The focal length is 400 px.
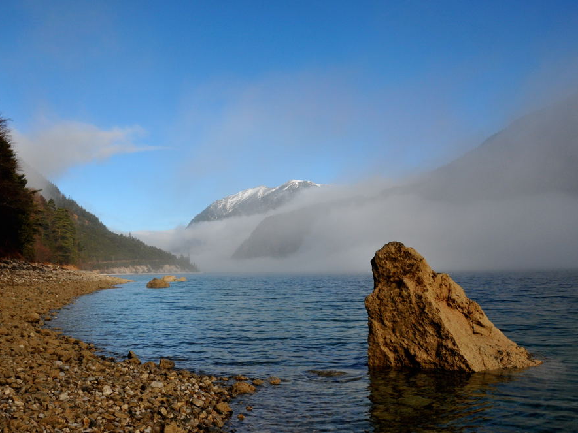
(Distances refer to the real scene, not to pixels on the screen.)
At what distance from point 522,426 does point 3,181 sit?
55.8 metres

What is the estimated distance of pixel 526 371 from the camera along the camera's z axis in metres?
14.0

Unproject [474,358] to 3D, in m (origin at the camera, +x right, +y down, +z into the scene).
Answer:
(6.66, 5.13, 14.13)

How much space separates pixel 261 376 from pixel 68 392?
664cm

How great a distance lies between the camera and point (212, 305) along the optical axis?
43.9m

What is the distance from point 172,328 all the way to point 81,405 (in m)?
17.9

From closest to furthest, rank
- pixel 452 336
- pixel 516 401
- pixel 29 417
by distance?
pixel 29 417 → pixel 516 401 → pixel 452 336

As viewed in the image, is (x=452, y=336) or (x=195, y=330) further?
(x=195, y=330)

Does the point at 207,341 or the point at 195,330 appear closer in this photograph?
the point at 207,341

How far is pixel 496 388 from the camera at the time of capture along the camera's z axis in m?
12.2

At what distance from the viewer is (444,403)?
36.2 ft

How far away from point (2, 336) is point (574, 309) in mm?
36620

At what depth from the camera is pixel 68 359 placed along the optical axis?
14.1 meters

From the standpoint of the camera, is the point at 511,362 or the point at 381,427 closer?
the point at 381,427

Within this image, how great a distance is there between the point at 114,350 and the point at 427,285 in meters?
14.6

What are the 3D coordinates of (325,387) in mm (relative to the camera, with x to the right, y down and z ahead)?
(1238, 5717, 13215)

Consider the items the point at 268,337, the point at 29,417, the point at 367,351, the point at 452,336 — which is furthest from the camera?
the point at 268,337

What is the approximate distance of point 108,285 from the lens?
79987 mm

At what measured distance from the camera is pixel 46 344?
15.6m

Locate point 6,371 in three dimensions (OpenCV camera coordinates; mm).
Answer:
(-7509, 4143, 10727)

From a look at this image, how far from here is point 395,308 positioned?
15.5 meters

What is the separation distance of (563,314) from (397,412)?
79.7 ft

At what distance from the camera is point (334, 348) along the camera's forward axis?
19.7 meters
